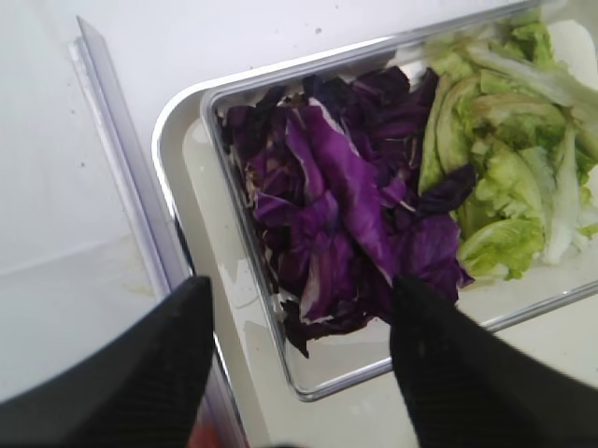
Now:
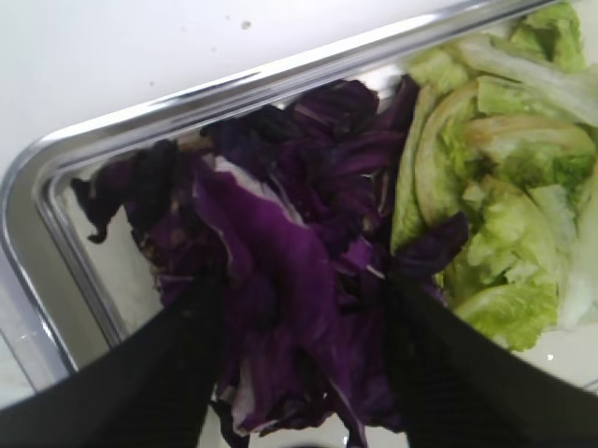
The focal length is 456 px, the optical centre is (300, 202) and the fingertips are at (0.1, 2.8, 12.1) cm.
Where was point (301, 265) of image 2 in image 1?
[358, 184]
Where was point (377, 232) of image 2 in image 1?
[408, 181]
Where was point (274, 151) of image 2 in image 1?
[342, 104]
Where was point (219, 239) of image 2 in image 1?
[300, 166]
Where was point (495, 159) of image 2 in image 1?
[494, 124]
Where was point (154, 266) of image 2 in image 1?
[253, 186]
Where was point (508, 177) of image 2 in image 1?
[503, 142]
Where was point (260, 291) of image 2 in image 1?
[327, 205]
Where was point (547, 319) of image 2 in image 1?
[536, 246]
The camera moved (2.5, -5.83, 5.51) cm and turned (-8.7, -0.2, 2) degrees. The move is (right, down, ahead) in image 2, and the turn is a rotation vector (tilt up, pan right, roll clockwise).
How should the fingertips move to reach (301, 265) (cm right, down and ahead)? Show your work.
Same point in image 1: (358, 184)
Lens distortion: small
Without the rotation = (358, 184) rotated by (8.7, 0.2, -2) degrees = (359, 112)
Disparity in y = 112 - 265 = -153 px
Pixels from centre = 112 - 202 = -90 px
Depth = (focal length * move down - pixels from centre * move ahead) / disparity = (456 * (-5.83) - (-90) * 5.51) / (-153) = (-2658.48 - (-495.9)) / (-153) = -2162.58 / (-153) = 14.1 cm
Right of the camera = (x - centre x) * depth / focal length = (301 - 300) * 14.1 / 456 = 0.0 cm
Down from the camera = (y - centre y) * depth / focal length = (265 - 202) * 14.1 / 456 = 1.9 cm
From the fingertips = (right, down, depth) - fingertips = (0.0, 1.9, 14.1) - (0.1, 2.8, 12.1) = (-0.1, -0.9, 2.0) cm
Is that point where the fingertips would close? no
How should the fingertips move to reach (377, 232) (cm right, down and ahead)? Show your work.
Same point in image 1: (408, 181)
Lens distortion: small
Without the rotation = (408, 181) rotated by (8.7, 0.2, -2) degrees = (410, 107)
Disparity in y = 107 - 232 = -125 px
Pixels from centre = 107 - 202 = -95 px
Depth = (focal length * move down - pixels from centre * move ahead) / disparity = (456 * (-5.83) - (-95) * 5.51) / (-125) = (-2658.48 - (-523.45)) / (-125) = -2135.03 / (-125) = 17.1 cm
Right of the camera = (x - centre x) * depth / focal length = (377 - 300) * 17.1 / 456 = 2.9 cm
Down from the camera = (y - centre y) * depth / focal length = (232 - 202) * 17.1 / 456 = 1.1 cm
From the fingertips = (right, down, depth) - fingertips = (2.9, 1.1, 17.1) - (0.1, 2.8, 12.1) = (2.8, -1.7, 5.0) cm
Is that point where the fingertips would close? no
